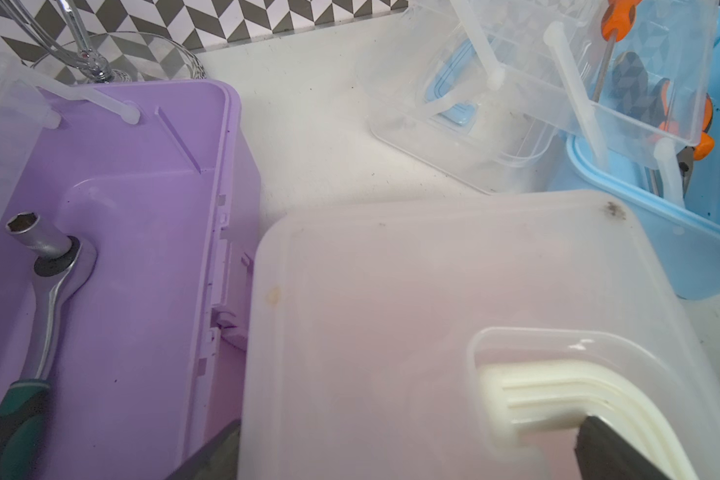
Q1. You're looking through the wrist camera. How would you move to aim straight at the white handle at pixel 557,385? In m, please.
A1. right by 0.043 m, then up by 0.017 m

Q2. Is the ratchet wrench at pixel 46,277 at a distance of less than 0.5 m from the tips of the gripper fingers? (Y/N)
A2. Y

